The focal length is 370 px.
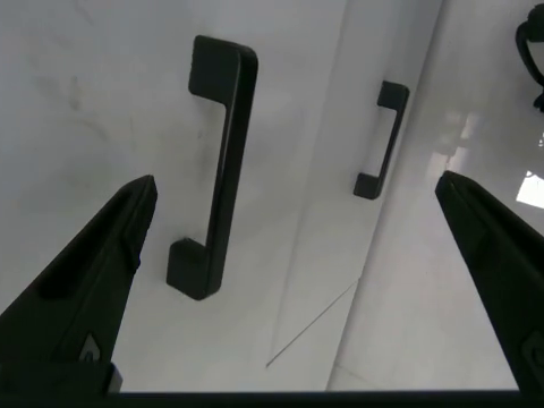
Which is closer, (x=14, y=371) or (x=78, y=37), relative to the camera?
(x=14, y=371)

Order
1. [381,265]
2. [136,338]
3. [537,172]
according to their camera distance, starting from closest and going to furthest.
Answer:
[136,338]
[537,172]
[381,265]

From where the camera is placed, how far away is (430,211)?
48.8 centimetres

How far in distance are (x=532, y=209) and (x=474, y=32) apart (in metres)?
0.216

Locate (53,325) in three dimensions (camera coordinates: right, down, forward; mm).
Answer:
(-41, 23, 70)

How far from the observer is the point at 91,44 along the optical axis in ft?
0.333

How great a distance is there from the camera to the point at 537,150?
0.415 meters

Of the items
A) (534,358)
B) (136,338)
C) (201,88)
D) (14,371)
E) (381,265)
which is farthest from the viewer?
(381,265)

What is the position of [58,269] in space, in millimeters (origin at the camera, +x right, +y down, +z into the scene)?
(-48, 15, 83)

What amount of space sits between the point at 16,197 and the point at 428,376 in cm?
56.9

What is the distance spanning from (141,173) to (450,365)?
0.525 m

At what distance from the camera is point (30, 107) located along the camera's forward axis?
0.095 metres

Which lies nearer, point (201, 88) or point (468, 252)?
point (468, 252)

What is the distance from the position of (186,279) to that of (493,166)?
1.370ft

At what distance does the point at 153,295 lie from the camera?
0.548ft

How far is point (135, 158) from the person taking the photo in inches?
4.97

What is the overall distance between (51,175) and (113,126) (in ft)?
0.076

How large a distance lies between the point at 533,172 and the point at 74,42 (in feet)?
1.560

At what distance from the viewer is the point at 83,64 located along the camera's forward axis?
0.101 m

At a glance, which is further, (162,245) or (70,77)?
(162,245)

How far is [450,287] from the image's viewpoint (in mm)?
487

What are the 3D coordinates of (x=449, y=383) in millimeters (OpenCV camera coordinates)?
(246, 249, 506)

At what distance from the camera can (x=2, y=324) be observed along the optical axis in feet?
0.231
